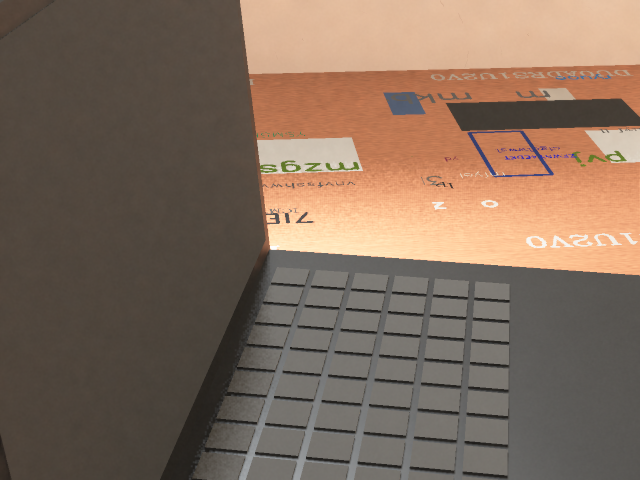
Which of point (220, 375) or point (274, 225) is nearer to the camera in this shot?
point (220, 375)

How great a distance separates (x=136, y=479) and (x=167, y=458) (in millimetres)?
34

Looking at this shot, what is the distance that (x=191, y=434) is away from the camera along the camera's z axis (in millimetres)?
449

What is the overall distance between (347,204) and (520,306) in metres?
0.160

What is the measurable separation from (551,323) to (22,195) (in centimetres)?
29.0

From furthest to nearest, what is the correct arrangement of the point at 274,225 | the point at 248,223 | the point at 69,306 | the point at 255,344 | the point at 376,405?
the point at 274,225, the point at 248,223, the point at 255,344, the point at 376,405, the point at 69,306

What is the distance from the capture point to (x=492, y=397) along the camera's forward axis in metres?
0.471

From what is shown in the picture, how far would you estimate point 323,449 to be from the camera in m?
0.439

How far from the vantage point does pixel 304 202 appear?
67.4 centimetres

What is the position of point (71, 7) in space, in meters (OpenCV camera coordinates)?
(-0.071, -0.066, 0.339)

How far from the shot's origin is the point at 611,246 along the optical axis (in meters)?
0.625

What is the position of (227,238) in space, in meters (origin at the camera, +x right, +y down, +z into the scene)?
(-0.040, -0.001, 0.509)

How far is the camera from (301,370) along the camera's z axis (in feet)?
1.601

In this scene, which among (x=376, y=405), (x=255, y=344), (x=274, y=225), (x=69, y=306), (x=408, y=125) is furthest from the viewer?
(x=408, y=125)

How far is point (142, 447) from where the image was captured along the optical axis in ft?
1.287

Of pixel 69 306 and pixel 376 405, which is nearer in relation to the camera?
pixel 69 306

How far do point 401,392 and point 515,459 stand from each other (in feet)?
0.191

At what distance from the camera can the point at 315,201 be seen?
67.6cm

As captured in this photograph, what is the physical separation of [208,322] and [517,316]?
14.4 centimetres

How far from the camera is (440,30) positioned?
88.8cm

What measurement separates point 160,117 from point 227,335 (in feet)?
0.403

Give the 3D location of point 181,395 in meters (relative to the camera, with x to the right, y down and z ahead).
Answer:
(-0.051, 0.057, 0.437)

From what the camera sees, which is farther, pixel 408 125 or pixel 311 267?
pixel 408 125
